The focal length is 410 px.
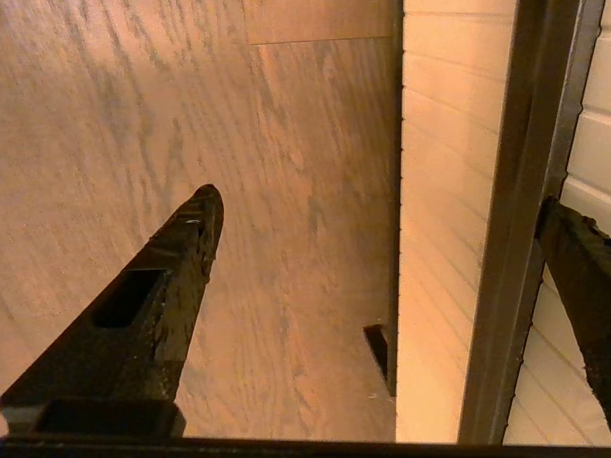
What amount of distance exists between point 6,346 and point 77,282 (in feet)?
0.330

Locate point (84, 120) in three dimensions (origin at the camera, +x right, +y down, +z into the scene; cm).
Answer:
(-17.7, -8.7, 34.5)

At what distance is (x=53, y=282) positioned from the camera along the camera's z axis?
40.4 cm

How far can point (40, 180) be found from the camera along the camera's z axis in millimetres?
361

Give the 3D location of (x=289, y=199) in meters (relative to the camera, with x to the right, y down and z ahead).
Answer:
(-0.016, -0.029, 0.405)

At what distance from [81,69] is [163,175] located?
100 mm

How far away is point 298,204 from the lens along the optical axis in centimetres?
40.9

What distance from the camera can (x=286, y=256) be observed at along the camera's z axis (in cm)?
43.5

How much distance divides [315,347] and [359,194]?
0.666 ft

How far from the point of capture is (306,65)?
34.9cm

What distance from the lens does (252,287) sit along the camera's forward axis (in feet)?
1.461

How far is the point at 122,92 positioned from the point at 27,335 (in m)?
0.262

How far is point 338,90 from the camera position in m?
0.362

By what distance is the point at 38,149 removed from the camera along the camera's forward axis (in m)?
0.349

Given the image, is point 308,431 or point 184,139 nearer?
point 184,139

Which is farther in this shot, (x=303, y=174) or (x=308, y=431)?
(x=308, y=431)
